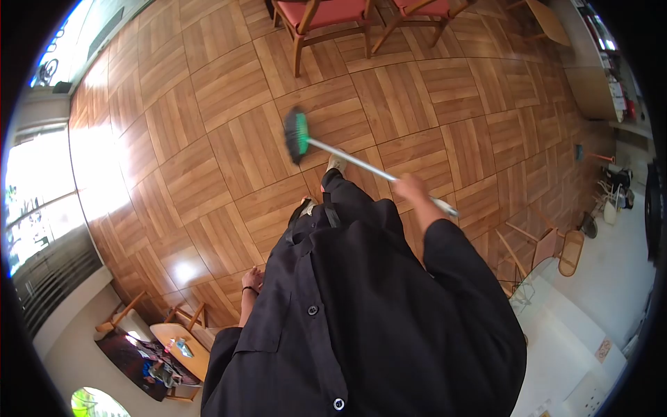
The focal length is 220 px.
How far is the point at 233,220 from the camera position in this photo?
1397mm

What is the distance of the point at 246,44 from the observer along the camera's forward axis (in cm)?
102.7

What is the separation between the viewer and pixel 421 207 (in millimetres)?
490

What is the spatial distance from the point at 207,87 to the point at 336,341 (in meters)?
1.554

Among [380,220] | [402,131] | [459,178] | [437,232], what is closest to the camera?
[437,232]

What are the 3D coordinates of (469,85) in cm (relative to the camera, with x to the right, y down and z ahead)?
(108.9, -101.8, 124.4)

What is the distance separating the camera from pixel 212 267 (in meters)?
1.479

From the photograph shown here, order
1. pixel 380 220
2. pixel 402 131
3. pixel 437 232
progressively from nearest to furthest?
1. pixel 437 232
2. pixel 380 220
3. pixel 402 131

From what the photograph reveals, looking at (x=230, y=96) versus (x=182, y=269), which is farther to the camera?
(x=182, y=269)

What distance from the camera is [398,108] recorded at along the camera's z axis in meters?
1.246

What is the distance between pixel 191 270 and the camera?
1492 mm

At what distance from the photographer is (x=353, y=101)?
1230mm

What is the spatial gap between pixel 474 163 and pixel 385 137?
0.798 metres

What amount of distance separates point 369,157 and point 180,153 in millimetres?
1322

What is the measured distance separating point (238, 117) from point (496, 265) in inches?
104.69

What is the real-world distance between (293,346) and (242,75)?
1.452 m

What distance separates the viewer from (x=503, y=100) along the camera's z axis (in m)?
1.282

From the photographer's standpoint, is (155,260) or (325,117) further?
(155,260)

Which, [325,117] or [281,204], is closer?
[325,117]

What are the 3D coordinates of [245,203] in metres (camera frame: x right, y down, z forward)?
(-0.589, -0.063, 1.354)

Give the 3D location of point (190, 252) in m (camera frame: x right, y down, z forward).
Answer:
(-1.172, 0.327, 1.452)

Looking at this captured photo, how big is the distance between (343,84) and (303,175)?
0.648 meters

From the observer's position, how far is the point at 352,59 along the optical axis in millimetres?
1122
